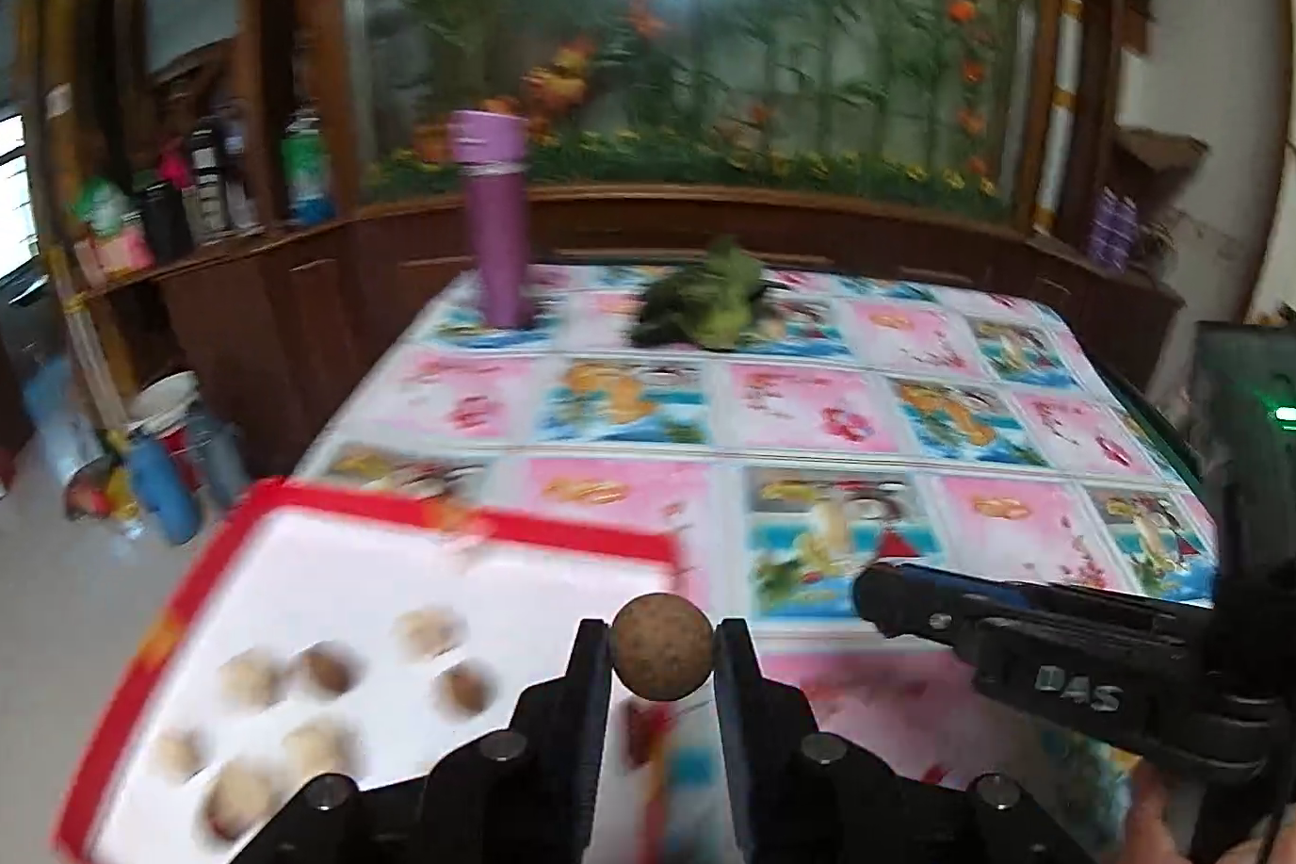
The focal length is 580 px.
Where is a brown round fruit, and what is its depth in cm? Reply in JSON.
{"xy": [661, 635], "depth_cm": 11.9}
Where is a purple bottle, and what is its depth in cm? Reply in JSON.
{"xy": [488, 146], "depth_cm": 42.9}
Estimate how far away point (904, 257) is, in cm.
125.2
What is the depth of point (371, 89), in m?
1.04
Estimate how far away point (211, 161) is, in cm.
107.5
